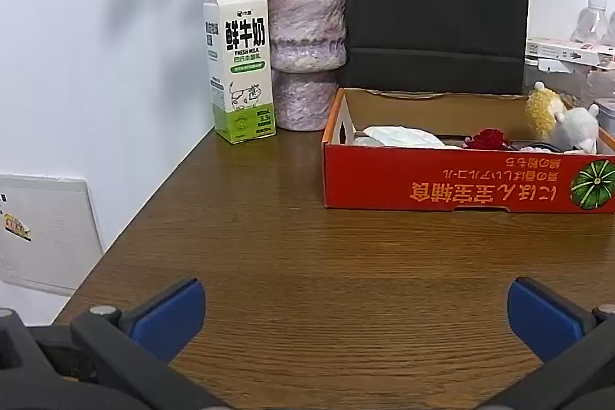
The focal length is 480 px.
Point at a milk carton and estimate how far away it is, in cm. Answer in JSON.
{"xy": [238, 58], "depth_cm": 61.9}
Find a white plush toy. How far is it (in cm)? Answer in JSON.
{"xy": [577, 126], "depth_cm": 48.8}
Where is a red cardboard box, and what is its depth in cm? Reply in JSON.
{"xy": [476, 178], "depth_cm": 46.2}
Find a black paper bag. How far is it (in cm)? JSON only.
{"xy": [439, 0], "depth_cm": 62.7}
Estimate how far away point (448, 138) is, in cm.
68.3
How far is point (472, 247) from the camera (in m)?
0.42
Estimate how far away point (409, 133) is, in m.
0.56
